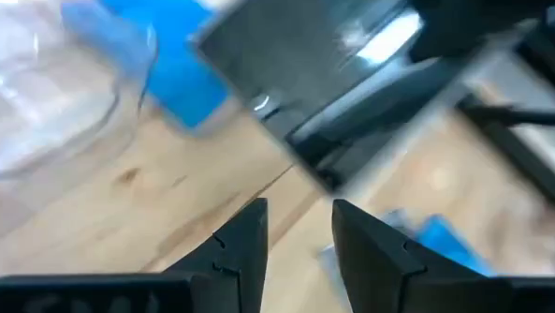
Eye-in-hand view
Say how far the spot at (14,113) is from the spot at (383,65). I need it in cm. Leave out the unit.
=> 28.3
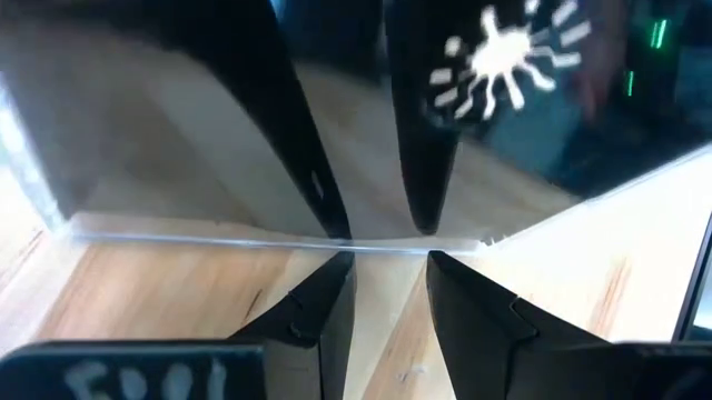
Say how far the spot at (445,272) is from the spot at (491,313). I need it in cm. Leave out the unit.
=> 2.2
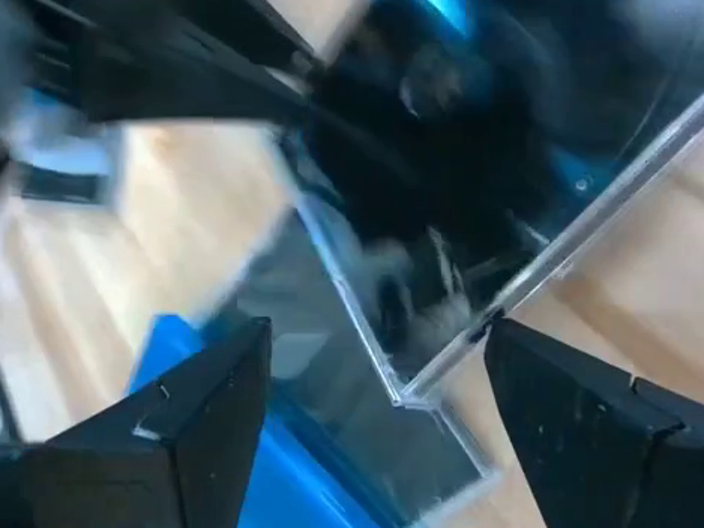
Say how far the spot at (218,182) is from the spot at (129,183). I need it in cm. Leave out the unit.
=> 8.3
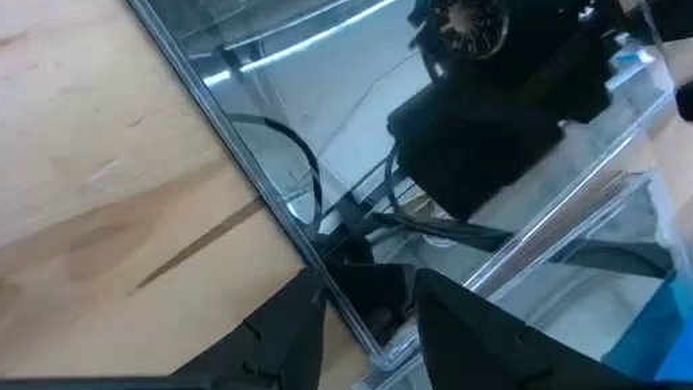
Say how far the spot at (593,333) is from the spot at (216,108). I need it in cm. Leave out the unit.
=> 13.8
